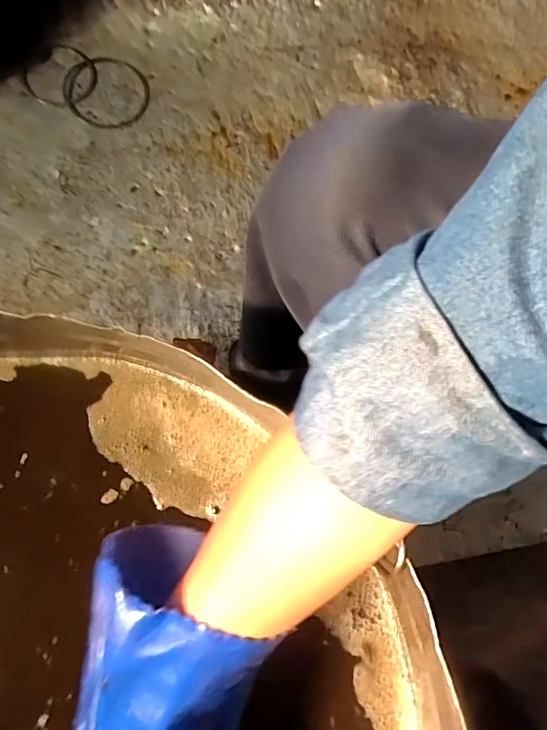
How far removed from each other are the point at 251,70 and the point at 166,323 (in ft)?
1.68

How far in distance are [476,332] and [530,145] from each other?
0.06 metres

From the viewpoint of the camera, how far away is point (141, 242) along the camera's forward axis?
2.734 feet

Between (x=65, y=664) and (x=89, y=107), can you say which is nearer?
(x=65, y=664)

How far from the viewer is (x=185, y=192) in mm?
867

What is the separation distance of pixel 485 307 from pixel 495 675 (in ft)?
2.30

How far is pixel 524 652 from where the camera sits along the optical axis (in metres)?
0.70

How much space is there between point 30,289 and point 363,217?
663 mm

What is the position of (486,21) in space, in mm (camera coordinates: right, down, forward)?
(395, -637, 981)

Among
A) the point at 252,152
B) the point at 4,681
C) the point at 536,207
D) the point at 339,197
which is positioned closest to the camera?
the point at 536,207

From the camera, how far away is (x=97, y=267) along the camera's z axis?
818mm

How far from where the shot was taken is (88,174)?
0.87 m

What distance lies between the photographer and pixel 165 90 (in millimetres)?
925

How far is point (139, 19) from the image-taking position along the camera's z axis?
962 millimetres

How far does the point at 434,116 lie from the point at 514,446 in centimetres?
19.3

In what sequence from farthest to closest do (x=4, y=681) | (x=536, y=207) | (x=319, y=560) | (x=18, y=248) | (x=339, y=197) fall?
(x=18, y=248), (x=4, y=681), (x=339, y=197), (x=319, y=560), (x=536, y=207)

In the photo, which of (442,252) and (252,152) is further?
(252,152)

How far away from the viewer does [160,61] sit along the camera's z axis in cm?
94.6

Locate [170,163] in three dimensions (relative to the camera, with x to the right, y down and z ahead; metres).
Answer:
(-0.173, -0.338, 0.889)

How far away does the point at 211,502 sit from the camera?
17.05 inches

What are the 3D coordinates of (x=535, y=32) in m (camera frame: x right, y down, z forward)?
(0.482, -0.611, 0.973)

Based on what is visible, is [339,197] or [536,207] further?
[339,197]

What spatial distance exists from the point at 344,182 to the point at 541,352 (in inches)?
5.81
